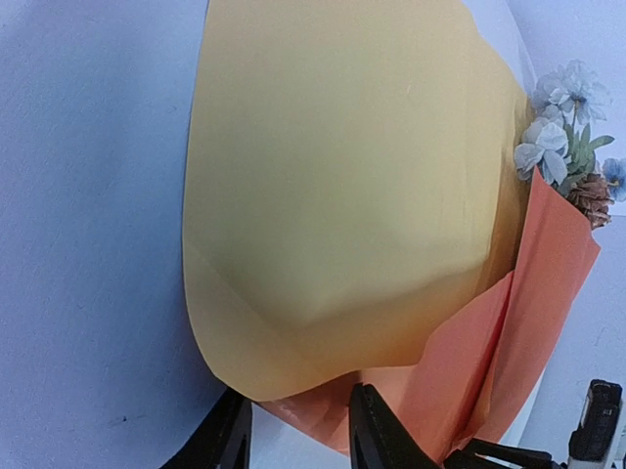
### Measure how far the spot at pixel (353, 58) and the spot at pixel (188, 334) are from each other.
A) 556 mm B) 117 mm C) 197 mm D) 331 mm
B)

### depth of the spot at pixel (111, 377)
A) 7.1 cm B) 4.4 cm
A)

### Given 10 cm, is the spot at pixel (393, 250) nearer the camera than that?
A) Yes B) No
B)

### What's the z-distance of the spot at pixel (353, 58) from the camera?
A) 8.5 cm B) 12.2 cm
B)

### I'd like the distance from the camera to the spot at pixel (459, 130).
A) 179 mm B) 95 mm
A)

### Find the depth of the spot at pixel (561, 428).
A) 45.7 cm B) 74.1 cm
A)

